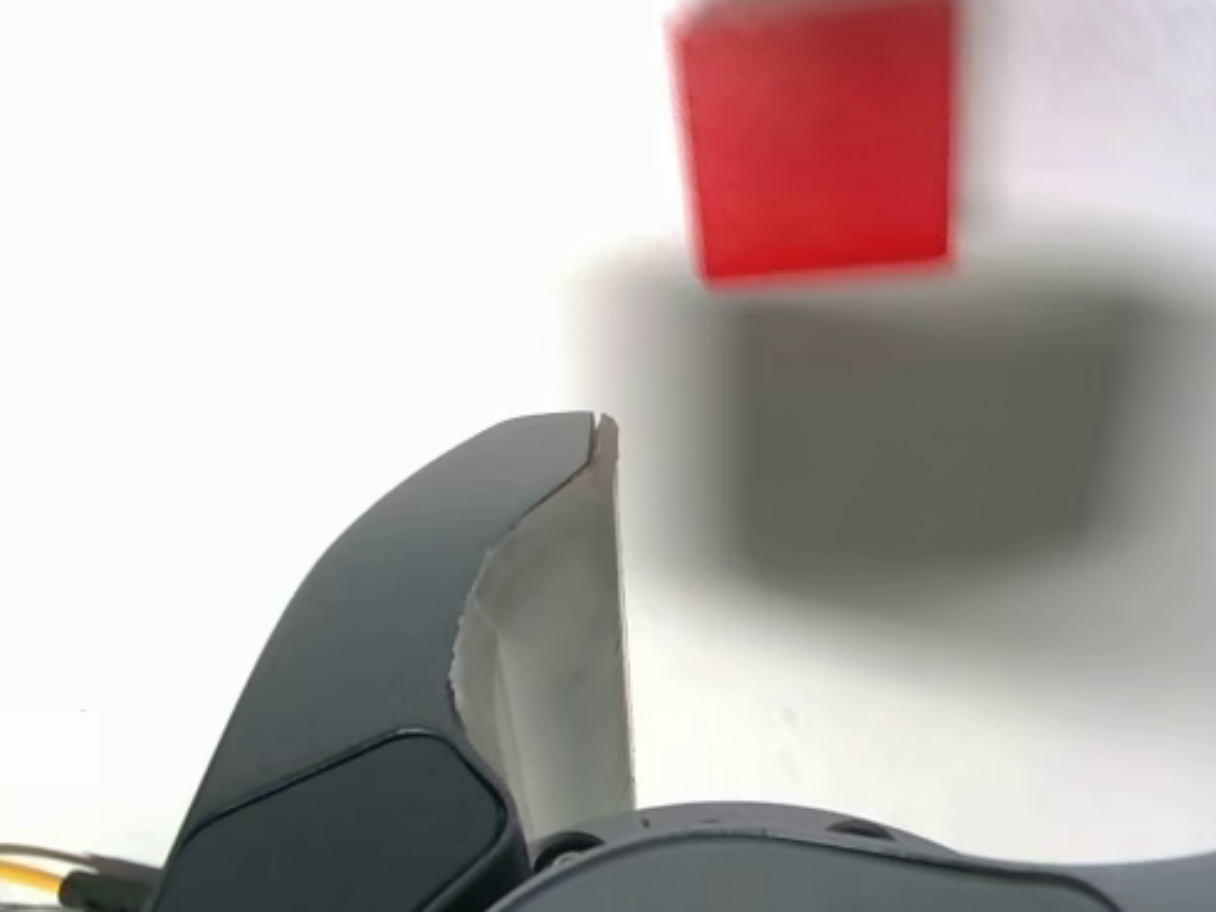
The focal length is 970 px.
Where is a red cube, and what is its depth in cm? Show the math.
Position in the image: (816, 122)
Edge pixels: (681, 139), (952, 114)
Size in the image = √((952 − 681)² + (139 − 114)²) = 272 px
Actual size ≈ 3.9 cm
Distance = focal length × actual size / size in the image = 970 × 3.9 / 272 = 13.9 cm
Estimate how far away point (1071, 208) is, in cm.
17.8
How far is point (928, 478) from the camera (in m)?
0.21
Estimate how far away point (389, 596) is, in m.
0.09
